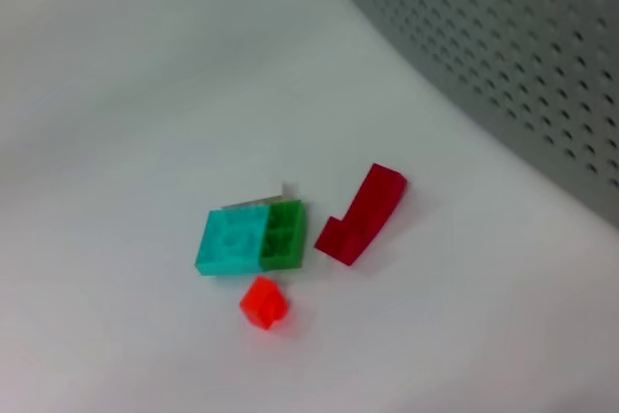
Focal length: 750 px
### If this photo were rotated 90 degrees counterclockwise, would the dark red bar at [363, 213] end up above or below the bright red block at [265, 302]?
Above.

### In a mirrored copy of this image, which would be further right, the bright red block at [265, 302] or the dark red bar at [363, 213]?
The bright red block.

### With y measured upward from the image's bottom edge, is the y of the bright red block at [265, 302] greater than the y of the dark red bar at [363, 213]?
No.

